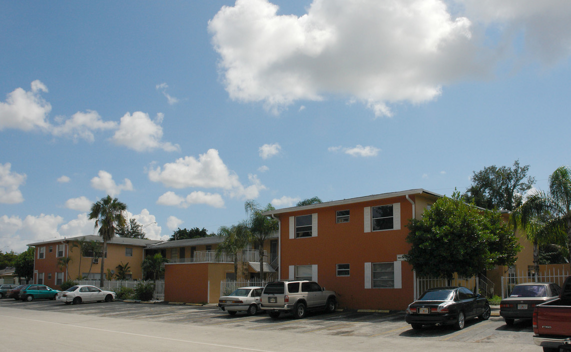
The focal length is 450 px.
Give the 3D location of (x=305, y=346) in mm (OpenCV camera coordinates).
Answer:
(550, 4696, 12392)

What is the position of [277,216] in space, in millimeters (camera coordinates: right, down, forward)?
(-515, 2447, 27349)

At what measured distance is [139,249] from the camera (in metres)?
51.6

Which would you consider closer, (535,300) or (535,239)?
(535,300)

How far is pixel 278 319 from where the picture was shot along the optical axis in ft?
64.7

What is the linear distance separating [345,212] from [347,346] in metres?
12.3

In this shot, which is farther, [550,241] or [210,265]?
[210,265]

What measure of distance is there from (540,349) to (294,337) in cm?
687

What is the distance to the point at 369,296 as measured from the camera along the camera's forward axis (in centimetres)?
2231

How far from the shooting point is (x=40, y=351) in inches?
437

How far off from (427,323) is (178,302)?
66.0 feet

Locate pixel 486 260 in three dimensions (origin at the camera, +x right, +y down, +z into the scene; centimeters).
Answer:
(840, 355, 1890)

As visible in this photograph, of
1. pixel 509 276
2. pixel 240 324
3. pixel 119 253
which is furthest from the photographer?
pixel 119 253

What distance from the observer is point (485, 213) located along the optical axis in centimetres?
2084

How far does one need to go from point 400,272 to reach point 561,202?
7.57 meters

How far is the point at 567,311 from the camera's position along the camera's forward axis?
28.9 feet

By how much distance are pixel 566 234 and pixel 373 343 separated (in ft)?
41.8

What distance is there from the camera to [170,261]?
47.1m

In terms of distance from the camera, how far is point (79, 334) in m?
15.1

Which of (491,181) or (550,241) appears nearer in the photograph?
(550,241)

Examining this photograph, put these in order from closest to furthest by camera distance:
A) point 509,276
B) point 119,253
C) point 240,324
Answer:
point 240,324 < point 509,276 < point 119,253

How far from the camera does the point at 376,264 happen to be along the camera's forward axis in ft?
74.3

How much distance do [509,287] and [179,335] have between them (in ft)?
61.0
